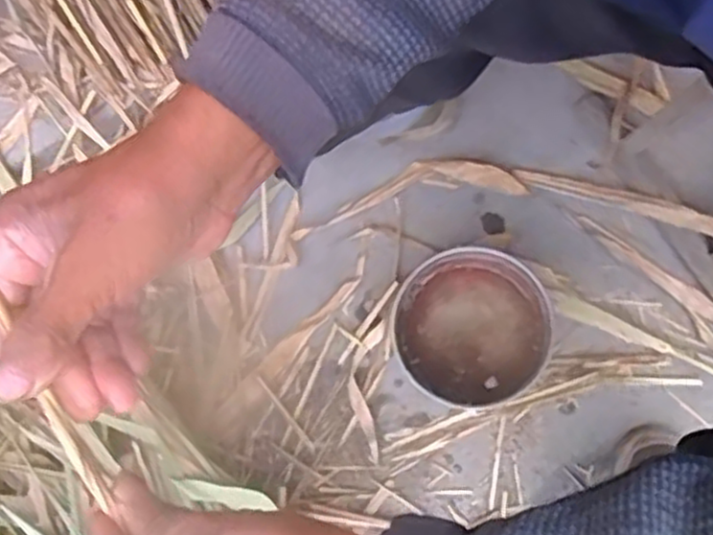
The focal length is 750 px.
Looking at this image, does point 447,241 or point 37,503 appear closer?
point 37,503

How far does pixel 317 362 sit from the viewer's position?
83.3 cm

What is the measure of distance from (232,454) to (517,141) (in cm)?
47.1

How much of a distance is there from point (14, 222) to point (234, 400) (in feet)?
1.769

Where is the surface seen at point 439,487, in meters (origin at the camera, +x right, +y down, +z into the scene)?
(0.090, 0.238, 0.809)

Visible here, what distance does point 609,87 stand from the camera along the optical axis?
0.853 meters

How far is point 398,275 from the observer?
841mm

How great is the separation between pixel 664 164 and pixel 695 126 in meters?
0.055

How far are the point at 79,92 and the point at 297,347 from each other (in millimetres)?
379

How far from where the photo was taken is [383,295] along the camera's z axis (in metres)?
0.836

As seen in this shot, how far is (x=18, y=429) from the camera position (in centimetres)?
69.9

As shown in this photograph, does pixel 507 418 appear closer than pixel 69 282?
No

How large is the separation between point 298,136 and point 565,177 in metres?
0.578

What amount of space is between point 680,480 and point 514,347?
490 mm

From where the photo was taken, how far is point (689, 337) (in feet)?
2.661

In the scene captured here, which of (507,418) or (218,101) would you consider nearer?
(218,101)

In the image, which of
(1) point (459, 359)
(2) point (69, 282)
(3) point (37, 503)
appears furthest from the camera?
(1) point (459, 359)

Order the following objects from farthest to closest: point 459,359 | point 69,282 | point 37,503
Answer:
1. point 459,359
2. point 37,503
3. point 69,282

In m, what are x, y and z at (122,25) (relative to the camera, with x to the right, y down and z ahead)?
(-0.251, -0.259, 0.800)

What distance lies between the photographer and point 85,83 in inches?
33.37

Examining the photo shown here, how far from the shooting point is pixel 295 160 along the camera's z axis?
331mm

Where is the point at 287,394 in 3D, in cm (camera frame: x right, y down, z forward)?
(-7.6, 14.0, 82.7)

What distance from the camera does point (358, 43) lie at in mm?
318
